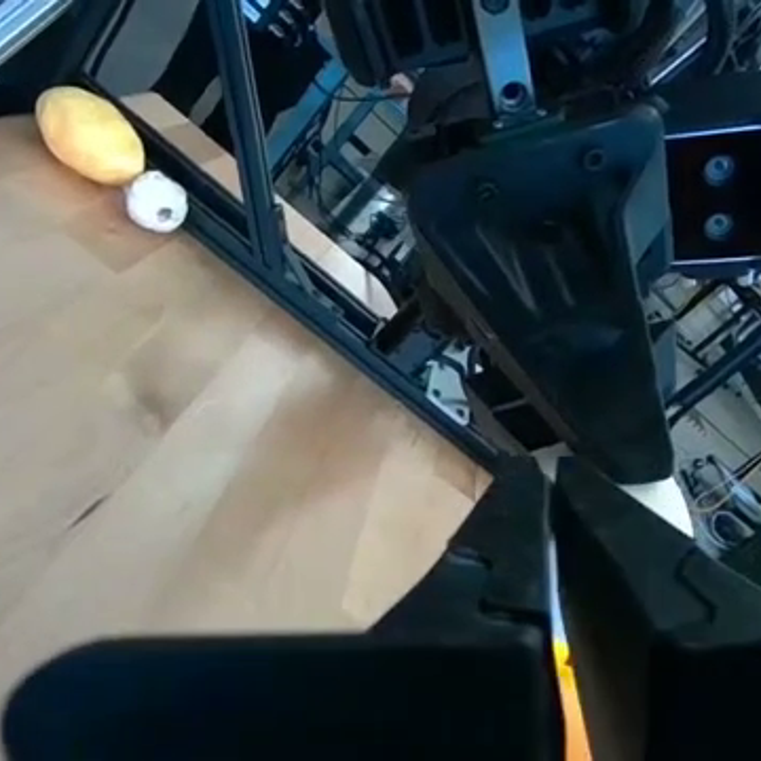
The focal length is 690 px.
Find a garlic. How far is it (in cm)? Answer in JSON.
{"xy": [153, 197], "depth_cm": 52.4}
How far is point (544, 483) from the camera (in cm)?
9.6
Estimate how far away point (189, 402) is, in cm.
44.0
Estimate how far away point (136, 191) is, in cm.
52.1
